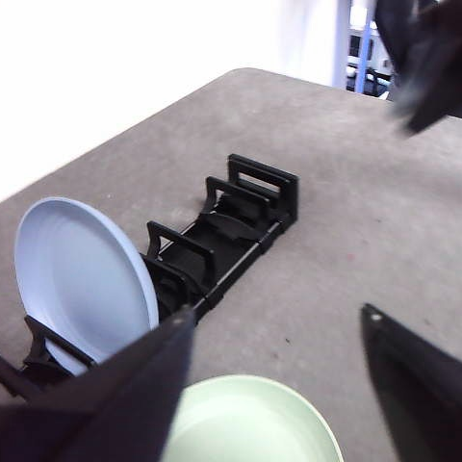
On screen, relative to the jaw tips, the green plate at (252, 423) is lower.
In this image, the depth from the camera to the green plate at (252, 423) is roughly 42.7 cm.
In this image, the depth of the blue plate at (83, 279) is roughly 44.9 cm.
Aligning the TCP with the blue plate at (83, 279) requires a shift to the left.
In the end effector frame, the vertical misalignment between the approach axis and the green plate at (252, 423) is 25.4 cm down.
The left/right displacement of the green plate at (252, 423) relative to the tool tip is 2.6 cm to the left.
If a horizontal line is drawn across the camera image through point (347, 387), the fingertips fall above it.
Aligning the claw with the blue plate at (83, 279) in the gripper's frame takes 20.0 cm to the left and 13.2 cm down.
